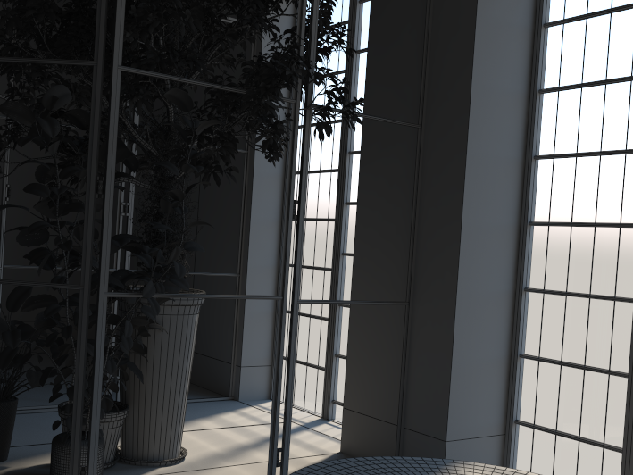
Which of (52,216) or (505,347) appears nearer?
(52,216)

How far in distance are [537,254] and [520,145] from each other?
0.70m

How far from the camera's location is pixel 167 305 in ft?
15.9

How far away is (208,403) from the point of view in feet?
22.7

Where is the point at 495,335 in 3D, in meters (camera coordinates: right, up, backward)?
(1.13, -0.62, -5.03)

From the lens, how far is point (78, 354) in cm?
383

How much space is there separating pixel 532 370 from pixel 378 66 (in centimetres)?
227

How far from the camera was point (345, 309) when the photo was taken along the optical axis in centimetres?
654

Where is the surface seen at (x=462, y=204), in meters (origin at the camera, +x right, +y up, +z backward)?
(0.88, 0.19, -4.81)

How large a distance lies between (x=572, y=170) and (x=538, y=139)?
1.10 feet

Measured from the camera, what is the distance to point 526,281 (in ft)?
16.8

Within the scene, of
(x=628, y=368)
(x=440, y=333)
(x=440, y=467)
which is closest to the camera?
(x=440, y=467)

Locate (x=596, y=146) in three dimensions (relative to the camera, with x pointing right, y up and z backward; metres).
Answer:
(1.65, 0.53, -4.77)

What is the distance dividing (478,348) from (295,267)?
4.25ft

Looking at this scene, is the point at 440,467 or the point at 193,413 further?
the point at 193,413

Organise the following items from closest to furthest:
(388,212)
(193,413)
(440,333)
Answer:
(440,333)
(388,212)
(193,413)

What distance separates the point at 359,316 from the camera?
5.51 metres

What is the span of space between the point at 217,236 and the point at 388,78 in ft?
9.16

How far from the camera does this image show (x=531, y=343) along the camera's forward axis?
198 inches

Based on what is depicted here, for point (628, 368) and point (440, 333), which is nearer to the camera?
point (628, 368)

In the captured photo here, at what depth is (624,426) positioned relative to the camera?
14.6 ft

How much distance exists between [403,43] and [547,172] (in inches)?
50.0

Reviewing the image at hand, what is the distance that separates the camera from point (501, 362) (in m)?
5.07
